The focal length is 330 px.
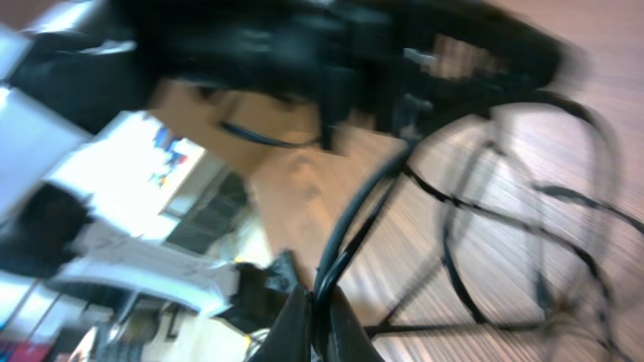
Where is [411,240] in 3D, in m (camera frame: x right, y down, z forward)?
(0.134, 0.088, 0.474)

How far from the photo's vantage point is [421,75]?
138 millimetres

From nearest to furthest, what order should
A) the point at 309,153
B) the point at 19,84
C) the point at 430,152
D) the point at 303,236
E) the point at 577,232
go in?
1. the point at 19,84
2. the point at 577,232
3. the point at 430,152
4. the point at 303,236
5. the point at 309,153

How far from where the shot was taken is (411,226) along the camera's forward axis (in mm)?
485

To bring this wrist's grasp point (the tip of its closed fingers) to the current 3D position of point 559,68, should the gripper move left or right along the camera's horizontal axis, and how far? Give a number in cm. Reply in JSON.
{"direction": "right", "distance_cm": 9.8}

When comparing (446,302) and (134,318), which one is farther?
(134,318)

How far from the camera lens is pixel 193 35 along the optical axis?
0.164 metres

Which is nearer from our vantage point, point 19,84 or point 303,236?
point 19,84

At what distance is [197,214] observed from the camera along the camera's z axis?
103.30 inches

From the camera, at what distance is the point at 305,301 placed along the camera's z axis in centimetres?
8.0

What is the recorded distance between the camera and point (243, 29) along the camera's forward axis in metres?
0.152

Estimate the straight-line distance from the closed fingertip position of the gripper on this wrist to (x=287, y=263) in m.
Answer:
0.543

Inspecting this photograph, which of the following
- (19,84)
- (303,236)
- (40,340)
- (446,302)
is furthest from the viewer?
(40,340)

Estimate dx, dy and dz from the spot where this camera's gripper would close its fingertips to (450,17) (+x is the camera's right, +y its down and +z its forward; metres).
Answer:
(0.050, -0.096, 0.028)

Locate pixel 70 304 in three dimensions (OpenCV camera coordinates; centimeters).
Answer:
(-214.2, 107.1, 279.1)

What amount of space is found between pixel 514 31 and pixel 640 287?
29.8 cm

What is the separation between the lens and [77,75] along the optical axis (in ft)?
0.563

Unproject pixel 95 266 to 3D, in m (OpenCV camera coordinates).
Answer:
(-0.240, 0.093, 0.348)

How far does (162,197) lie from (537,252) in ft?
6.989

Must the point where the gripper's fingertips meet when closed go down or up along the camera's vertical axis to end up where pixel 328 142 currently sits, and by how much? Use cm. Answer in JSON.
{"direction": "up", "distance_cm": 5.3}

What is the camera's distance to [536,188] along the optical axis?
38.0cm

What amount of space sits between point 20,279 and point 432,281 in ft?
1.483

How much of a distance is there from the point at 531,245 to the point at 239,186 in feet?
8.024

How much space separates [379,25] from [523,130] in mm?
387

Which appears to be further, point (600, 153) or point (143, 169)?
point (143, 169)

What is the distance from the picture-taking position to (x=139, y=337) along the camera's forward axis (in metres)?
2.733

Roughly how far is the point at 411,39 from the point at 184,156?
2.166 meters
